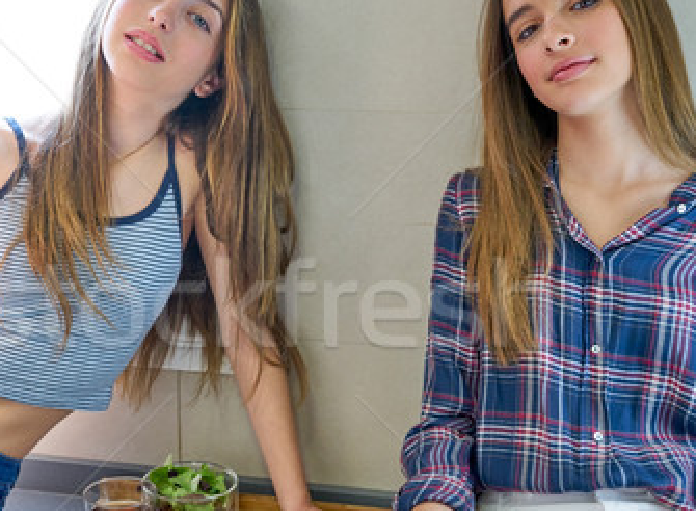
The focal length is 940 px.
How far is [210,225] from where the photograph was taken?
1.61m

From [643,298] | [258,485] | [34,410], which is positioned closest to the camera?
[643,298]

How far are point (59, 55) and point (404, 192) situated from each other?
0.70m

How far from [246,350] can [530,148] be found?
599 millimetres

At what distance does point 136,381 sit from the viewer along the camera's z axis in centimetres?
175

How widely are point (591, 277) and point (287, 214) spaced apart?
57cm

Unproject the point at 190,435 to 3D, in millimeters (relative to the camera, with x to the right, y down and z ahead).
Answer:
(-308, 351, 1802)

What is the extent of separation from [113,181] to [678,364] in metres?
0.89

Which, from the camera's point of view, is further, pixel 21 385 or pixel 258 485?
pixel 258 485

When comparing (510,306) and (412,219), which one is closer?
(510,306)

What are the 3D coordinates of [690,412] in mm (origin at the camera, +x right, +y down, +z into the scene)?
(440, 204, 1249)

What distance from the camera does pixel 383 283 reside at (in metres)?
1.70

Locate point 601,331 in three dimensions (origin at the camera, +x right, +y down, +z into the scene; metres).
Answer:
(0.34, 0.10, 1.29)

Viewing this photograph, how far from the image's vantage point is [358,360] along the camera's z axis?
5.64 ft

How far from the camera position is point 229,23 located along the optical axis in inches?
60.8

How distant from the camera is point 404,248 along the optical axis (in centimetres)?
168

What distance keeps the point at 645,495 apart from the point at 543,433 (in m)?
0.15

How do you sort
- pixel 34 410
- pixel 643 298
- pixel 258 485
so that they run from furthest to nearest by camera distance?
pixel 258 485 > pixel 34 410 > pixel 643 298

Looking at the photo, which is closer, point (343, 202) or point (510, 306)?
point (510, 306)

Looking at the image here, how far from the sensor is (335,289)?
1.71 metres

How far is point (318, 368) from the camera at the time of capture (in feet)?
5.68

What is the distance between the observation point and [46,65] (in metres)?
1.75

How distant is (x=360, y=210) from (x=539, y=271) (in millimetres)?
434
